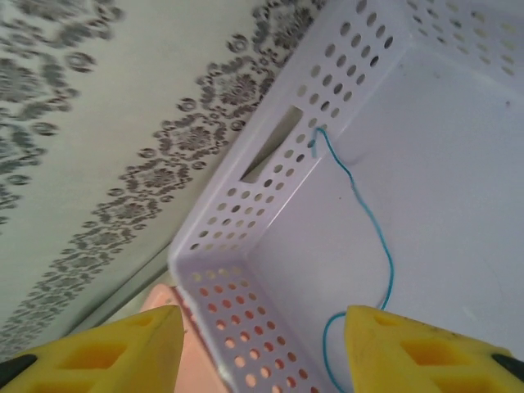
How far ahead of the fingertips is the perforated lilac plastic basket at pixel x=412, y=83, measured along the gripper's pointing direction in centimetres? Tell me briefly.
Close to 17.4 centimeters.
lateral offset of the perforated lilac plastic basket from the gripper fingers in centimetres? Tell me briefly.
Best guess: 10.8 centimeters to the right.
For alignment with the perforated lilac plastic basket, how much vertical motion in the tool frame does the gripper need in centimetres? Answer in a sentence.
It's 4.8 centimeters up.
